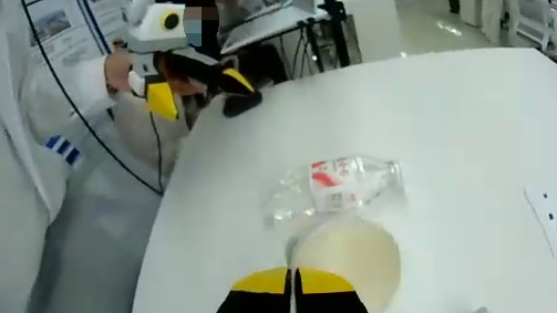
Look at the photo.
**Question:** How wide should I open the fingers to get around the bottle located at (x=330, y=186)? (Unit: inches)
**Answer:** 2.3 inches

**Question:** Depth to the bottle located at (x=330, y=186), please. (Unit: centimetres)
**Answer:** 24.6 centimetres

